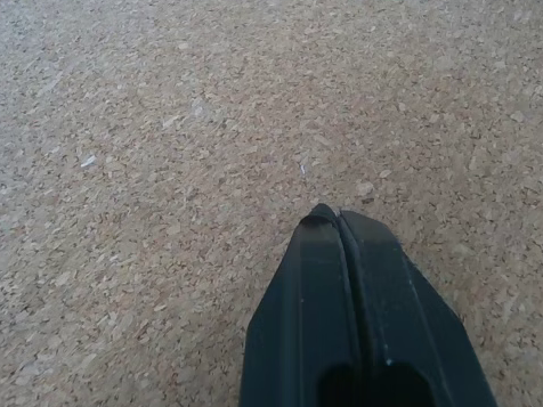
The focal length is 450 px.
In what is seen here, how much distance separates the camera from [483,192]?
0.349 ft

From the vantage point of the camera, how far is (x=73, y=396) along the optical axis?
9.4cm

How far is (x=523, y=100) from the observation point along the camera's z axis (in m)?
0.121

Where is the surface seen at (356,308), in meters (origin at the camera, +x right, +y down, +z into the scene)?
(0.013, 0.015, 0.066)

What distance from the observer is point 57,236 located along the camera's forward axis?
117 mm

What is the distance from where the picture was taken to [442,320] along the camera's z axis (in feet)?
0.217

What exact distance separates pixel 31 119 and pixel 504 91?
143 millimetres

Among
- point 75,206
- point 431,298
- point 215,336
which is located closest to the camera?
point 431,298

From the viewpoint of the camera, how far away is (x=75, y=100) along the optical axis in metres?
0.146

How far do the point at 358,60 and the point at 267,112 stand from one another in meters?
0.034

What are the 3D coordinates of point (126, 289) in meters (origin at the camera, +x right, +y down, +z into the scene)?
(-0.033, 0.020, 0.106)

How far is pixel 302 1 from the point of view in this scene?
0.160 meters

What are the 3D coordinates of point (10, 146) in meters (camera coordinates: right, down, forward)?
(-0.077, -0.017, 0.138)

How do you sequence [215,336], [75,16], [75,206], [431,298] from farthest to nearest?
[75,16] → [75,206] → [215,336] → [431,298]

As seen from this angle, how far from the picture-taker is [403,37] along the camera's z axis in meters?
0.142

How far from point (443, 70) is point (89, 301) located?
11.5 centimetres

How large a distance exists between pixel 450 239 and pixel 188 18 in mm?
121

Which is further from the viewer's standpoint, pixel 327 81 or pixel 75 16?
pixel 75 16

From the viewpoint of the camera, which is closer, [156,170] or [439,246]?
[439,246]

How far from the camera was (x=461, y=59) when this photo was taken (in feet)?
0.436

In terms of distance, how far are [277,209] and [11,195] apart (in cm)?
7.4

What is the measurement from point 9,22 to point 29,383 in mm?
145
